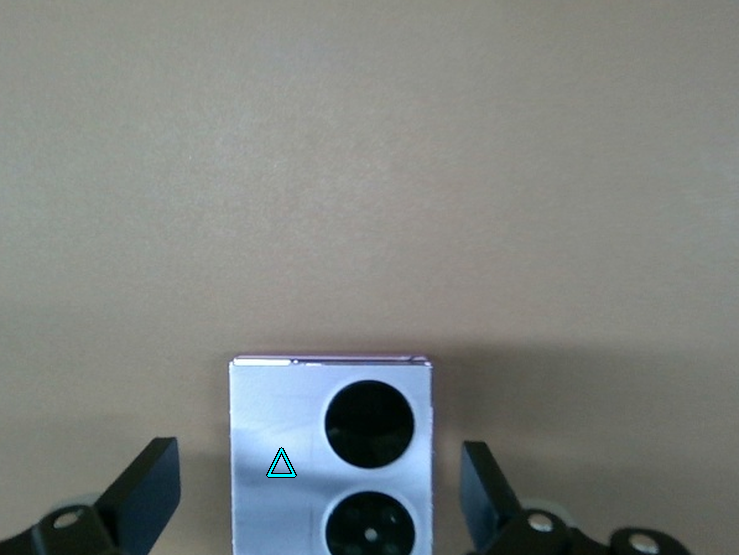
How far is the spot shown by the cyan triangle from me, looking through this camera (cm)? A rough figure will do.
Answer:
17 cm
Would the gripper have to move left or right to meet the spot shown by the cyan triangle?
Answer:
left
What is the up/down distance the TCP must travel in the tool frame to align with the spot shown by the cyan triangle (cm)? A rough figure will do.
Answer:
down 1 cm
